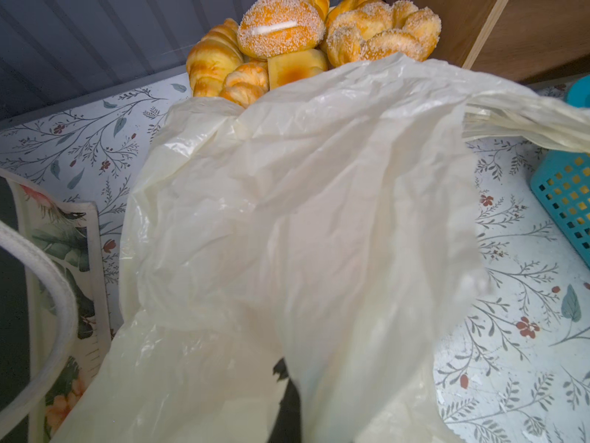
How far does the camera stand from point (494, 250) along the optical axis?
0.25 m

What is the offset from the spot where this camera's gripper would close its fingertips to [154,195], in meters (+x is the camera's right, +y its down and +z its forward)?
(-0.092, -0.066, 0.067)

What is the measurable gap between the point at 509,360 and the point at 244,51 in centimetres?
43.3

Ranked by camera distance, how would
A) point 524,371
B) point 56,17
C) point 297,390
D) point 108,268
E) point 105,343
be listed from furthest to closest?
point 56,17
point 108,268
point 105,343
point 524,371
point 297,390

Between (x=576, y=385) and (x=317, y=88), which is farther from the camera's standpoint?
(x=576, y=385)

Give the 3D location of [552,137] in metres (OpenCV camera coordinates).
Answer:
(0.137, -0.042, 0.124)

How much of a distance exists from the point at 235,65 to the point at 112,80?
240 millimetres

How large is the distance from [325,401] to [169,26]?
492mm

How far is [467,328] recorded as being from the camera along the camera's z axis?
233mm

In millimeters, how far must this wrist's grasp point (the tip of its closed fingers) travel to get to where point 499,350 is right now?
238

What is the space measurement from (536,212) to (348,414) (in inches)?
12.63

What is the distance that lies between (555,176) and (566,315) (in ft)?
0.41

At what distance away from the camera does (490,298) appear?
0.785 ft

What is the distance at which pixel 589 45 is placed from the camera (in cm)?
29.7

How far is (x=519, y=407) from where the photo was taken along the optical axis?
0.681 feet

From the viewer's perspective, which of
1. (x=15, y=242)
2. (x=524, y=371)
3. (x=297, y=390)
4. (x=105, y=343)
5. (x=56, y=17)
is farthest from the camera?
(x=56, y=17)

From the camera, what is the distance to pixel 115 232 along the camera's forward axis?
0.32 meters

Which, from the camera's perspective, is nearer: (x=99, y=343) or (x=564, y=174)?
(x=564, y=174)

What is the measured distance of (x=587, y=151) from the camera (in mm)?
120

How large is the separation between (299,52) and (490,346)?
365 millimetres

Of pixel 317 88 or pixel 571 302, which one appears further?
pixel 571 302

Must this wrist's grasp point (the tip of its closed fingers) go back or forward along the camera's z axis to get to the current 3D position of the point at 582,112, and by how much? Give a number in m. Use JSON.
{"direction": "forward", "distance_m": 0.018}

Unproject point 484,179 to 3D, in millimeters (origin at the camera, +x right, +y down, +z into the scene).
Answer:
(225, -46, 282)

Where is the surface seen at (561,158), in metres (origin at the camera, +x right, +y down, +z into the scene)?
(0.245, -0.054, 0.214)

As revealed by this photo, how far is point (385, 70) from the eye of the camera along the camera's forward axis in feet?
0.45

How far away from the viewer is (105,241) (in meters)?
0.31

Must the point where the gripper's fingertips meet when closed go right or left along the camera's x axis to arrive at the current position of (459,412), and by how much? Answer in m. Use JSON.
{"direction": "right", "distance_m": 0.142}
